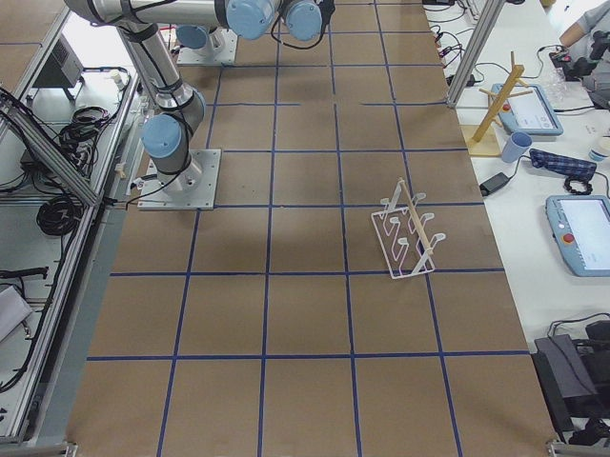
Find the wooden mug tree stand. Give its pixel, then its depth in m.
(486, 139), 1.402 m
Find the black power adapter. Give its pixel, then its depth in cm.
(487, 187), 128.0 cm
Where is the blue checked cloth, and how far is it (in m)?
(568, 166), 1.310 m
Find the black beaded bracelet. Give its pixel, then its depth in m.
(589, 188), 1.294 m
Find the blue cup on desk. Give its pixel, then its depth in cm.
(518, 143), 130.5 cm
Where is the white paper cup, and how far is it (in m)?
(601, 151), 1.311 m
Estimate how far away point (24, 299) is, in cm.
167.1
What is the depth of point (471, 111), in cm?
150.3
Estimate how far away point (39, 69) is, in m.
1.538
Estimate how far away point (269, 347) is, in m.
0.957
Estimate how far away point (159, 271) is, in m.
1.065
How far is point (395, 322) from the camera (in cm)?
98.7
